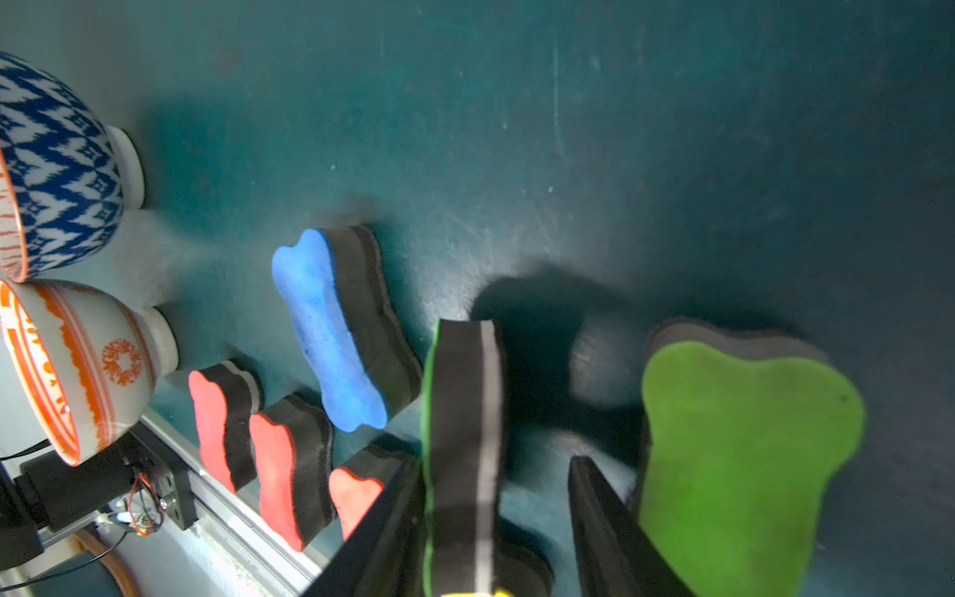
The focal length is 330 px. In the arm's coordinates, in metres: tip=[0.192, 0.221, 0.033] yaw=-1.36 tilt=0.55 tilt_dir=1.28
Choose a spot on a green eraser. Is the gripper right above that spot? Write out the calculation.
Green eraser: pixel (460, 413)
Going straight down, the gripper lands at: (501, 486)
Error right in the picture ≈ -0.009 m
Error up in the picture ≈ 0.022 m
Picture right, in the arm's axes = (cos(yaw), sin(yaw)) = (cos(-1.36), sin(-1.36)) = (0.209, -0.978)
Picture up, in the arm's axes = (-sin(yaw), cos(yaw)) = (0.978, 0.209)
Move = error right * picture right + error up * picture up = -0.009 * (0.209, -0.978) + 0.022 * (0.978, 0.209) = (0.020, 0.013) m
New position = tip + move = (0.192, 0.221) + (0.020, 0.013) = (0.212, 0.234) m
Length of the move = sqrt(0.020^2 + 0.013^2) = 0.024 m
Lined up (within 0.02 m)? 0.024 >= 0.02, so no
